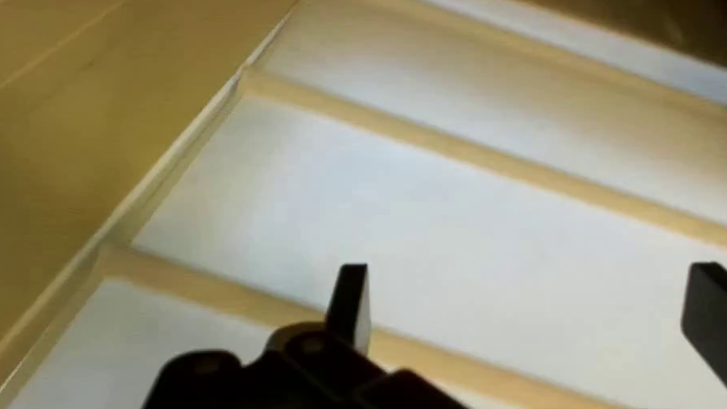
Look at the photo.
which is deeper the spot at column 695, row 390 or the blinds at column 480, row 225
The blinds at column 480, row 225.
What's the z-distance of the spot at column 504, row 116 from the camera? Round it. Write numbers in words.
Sixty centimetres.
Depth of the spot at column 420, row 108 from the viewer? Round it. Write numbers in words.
Fifty-eight centimetres.
